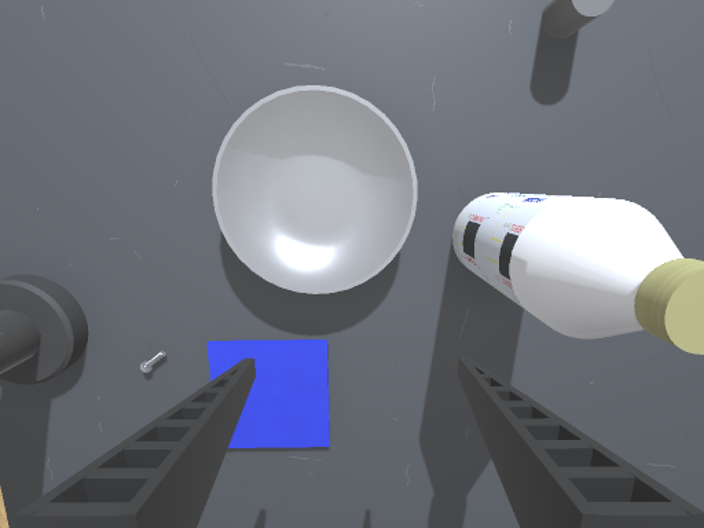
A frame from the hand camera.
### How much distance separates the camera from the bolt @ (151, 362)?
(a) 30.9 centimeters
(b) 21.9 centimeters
a

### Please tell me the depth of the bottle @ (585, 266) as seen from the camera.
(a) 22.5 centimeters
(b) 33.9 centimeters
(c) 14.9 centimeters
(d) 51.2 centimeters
c

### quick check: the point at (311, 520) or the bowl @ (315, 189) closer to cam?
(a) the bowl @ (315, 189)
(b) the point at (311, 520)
a

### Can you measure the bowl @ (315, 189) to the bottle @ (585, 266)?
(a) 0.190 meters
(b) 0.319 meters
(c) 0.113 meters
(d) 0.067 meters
a

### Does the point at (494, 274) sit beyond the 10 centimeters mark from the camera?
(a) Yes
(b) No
a

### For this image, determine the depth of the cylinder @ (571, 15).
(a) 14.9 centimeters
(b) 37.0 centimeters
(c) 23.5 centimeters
c

